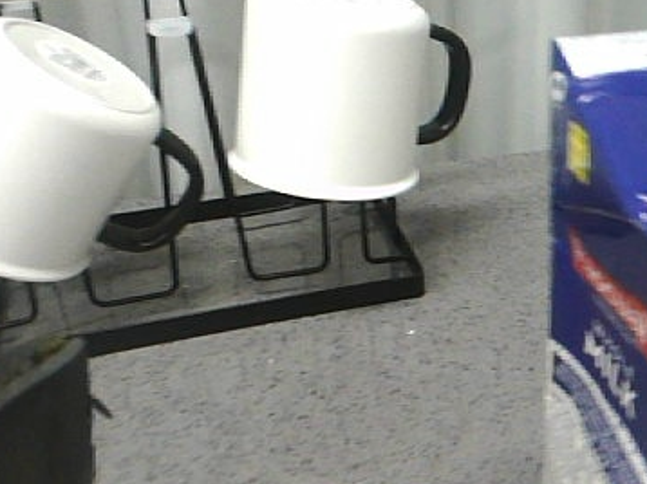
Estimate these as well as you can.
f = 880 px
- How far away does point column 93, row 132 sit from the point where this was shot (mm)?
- approx. 383 mm
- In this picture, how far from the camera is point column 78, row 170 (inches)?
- approx. 15.4 in
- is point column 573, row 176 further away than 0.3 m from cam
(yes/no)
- no
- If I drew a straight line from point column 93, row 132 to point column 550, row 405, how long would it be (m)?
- approx. 0.221 m
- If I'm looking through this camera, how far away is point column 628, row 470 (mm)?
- approx. 225 mm
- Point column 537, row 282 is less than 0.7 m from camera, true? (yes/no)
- yes
